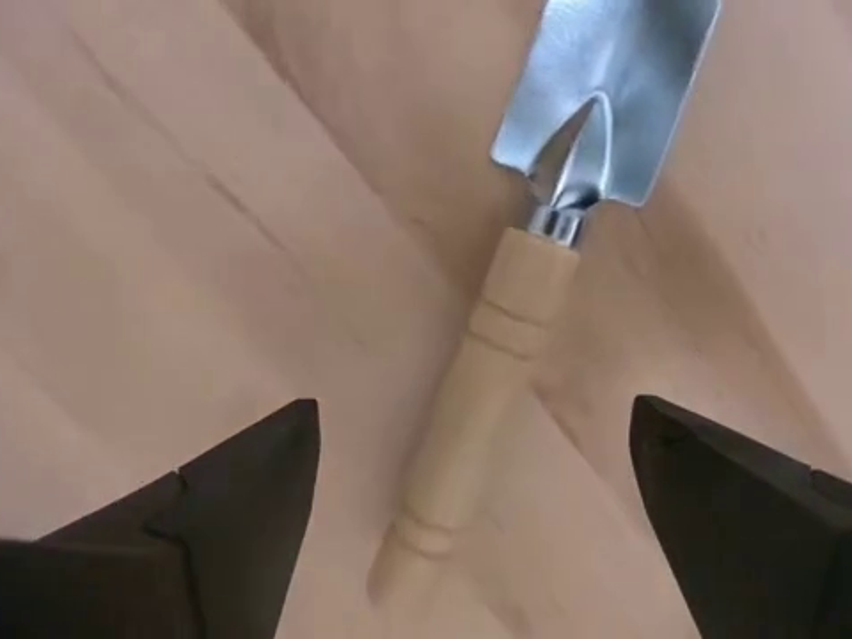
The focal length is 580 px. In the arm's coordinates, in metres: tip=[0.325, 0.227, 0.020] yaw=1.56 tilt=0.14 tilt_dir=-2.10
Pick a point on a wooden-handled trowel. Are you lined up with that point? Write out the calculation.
Wooden-handled trowel: at (595, 107)
Where the gripper would land: (479, 393)
Offset right in the image ≈ 0.021 m
Offset up in the image ≈ 0.057 m
Image right, in the arm's axes = (cos(yaw), sin(yaw)) = (cos(1.56), sin(1.56)) = (0.011, 1.000)
Image up, in the arm's axes = (-sin(yaw), cos(yaw)) = (-1.000, 0.011)
Move = offset right × image right + offset up × image up = 0.021 × (0.011, 1.000) + 0.057 × (-1.000, 0.011) = (-0.057, 0.022) m
Target = tip + move = (0.325, 0.227) + (-0.057, 0.022) = (0.268, 0.249) m
Distance to move = √((-0.057)² + 0.022²) = 0.061 m
Lined up (within 0.02 m)? 0.061 ≥ 0.02, so no
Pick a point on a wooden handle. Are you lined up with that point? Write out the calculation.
Wooden handle: at (531, 267)
Where the gripper would land: (479, 393)
Offset right in the image ≈ 0.010 m
Offset up in the image ≈ 0.026 m
Image right, in the arm's axes = (cos(yaw), sin(yaw)) = (cos(1.56), sin(1.56)) = (0.011, 1.000)
Image up, in the arm's axes = (-sin(yaw), cos(yaw)) = (-1.000, 0.011)
Move = offset right × image right + offset up × image up = 0.010 × (0.011, 1.000) + 0.026 × (-1.000, 0.011) = (-0.026, 0.010) m
Target = tip + move = (0.325, 0.227) + (-0.026, 0.010) = (0.299, 0.237) m
Distance to move = √((-0.026)² + 0.010²) = 0.028 m
Lined up (within 0.02 m)? 0.028 ≥ 0.02, so no
